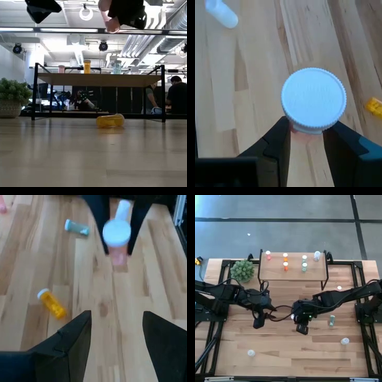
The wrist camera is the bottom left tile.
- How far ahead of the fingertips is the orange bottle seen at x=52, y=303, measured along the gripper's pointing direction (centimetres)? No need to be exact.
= 20
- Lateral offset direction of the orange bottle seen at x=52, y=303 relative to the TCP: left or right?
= left
